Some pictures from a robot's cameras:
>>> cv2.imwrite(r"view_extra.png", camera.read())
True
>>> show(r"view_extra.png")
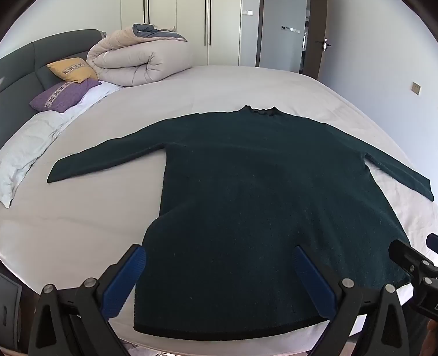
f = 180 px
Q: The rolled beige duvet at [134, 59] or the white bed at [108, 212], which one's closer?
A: white bed
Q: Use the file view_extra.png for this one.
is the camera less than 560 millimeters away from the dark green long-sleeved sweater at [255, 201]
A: yes
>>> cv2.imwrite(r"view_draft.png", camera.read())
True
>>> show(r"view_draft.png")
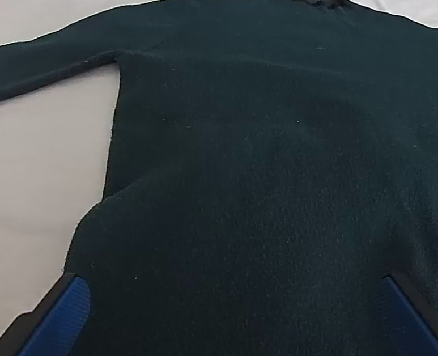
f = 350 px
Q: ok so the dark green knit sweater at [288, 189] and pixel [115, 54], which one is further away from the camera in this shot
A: pixel [115, 54]
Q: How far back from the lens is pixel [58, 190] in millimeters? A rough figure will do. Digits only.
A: 238
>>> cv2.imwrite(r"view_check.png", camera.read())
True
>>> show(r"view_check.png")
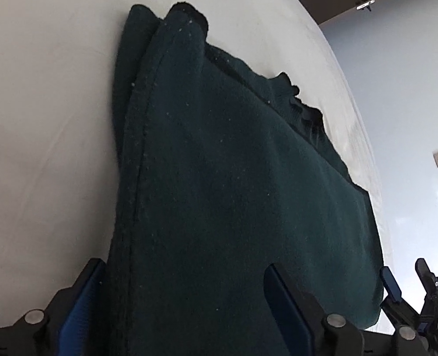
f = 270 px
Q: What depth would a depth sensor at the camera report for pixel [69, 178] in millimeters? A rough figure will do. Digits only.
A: 90
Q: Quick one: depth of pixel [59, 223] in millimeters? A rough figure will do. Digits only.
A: 82
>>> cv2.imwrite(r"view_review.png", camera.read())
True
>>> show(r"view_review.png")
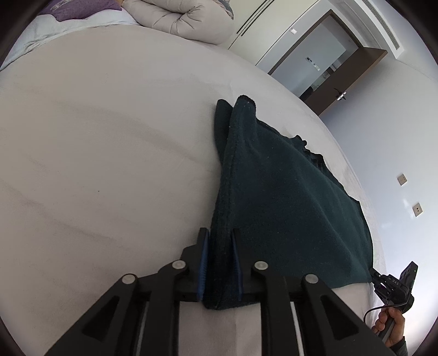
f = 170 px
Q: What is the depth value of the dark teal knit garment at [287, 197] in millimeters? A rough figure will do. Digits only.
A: 163
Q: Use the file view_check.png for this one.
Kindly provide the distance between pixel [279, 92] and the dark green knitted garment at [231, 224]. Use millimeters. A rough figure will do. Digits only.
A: 181
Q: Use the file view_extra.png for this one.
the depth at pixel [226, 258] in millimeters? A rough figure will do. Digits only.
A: 189
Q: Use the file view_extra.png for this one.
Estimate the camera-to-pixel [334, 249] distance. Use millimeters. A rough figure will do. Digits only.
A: 190
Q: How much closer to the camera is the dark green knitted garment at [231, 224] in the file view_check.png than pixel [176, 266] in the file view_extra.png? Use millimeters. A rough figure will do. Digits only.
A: 41
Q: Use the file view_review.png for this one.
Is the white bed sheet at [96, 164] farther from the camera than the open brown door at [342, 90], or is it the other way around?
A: open brown door
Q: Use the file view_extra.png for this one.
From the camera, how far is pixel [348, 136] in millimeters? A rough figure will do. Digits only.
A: 433
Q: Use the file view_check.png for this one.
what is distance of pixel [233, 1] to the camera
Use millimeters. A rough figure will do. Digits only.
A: 315
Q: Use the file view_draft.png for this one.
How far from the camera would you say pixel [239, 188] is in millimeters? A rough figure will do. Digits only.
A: 229
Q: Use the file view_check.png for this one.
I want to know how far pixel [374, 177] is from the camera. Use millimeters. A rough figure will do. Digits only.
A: 681
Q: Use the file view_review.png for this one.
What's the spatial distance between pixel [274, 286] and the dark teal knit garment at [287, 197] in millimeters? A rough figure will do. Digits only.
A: 117
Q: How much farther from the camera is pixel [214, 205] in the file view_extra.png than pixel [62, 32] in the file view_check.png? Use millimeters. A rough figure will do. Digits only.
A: 140
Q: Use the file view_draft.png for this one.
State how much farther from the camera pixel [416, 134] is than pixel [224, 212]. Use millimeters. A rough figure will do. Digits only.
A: 56
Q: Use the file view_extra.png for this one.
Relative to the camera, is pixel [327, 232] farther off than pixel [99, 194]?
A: no
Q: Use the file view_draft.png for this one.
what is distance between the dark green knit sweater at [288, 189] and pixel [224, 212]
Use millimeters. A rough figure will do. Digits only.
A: 47
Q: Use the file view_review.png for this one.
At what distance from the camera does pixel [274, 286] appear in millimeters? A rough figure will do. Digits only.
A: 62
